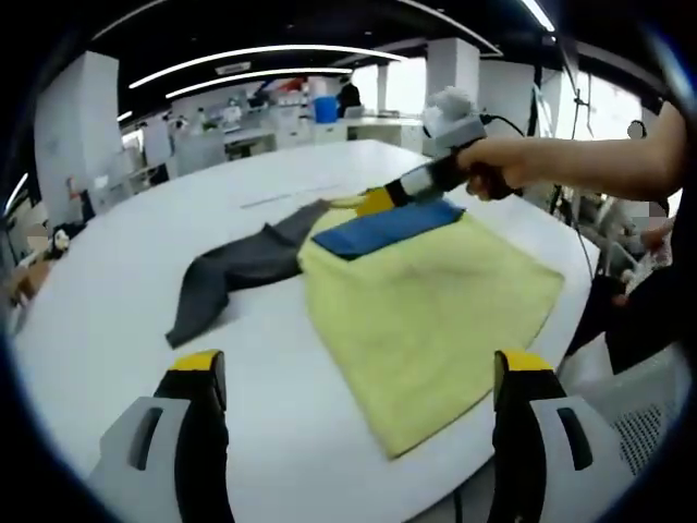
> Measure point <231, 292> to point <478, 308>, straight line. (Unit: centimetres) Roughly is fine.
30
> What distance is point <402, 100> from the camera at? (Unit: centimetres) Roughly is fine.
499
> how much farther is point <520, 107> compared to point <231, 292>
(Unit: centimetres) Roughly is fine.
277
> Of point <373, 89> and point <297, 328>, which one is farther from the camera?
point <373, 89>
